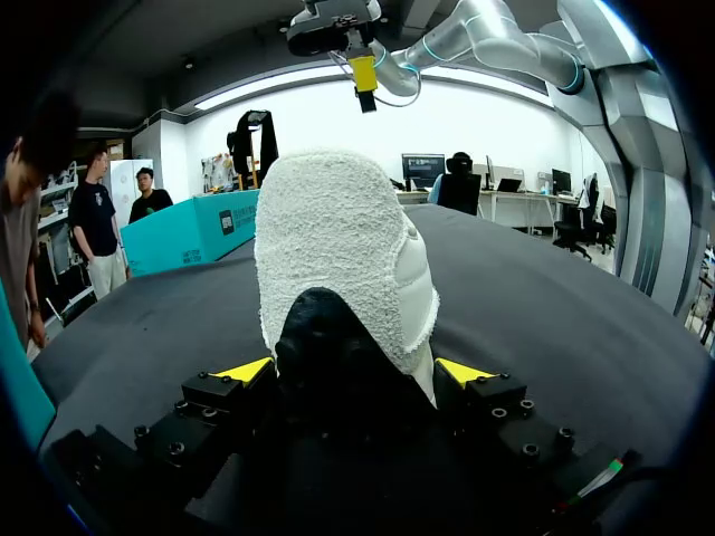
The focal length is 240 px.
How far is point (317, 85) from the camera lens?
252.1cm

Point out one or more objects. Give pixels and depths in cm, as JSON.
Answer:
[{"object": "shoe", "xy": [336, 257], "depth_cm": 7.6}]

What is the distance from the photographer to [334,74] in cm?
230.7

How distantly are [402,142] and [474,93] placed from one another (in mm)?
1571

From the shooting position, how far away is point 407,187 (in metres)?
2.873

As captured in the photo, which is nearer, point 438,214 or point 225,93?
point 438,214

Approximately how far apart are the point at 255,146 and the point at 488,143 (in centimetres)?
330.5

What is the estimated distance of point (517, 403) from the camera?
56mm

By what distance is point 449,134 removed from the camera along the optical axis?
2.757 metres

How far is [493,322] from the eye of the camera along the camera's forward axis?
0.159 meters

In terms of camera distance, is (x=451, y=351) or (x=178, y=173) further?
(x=178, y=173)

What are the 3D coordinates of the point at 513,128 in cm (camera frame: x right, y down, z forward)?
(254.1, -233.2, 263.3)

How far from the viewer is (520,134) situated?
2653 mm

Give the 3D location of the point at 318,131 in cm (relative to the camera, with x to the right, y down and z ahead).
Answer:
(-50.2, -194.1, 277.5)

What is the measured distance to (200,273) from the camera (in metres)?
0.362

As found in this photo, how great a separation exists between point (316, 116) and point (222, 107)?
5.209 feet

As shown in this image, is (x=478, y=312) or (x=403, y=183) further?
(x=403, y=183)

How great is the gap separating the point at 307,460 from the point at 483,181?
3516mm
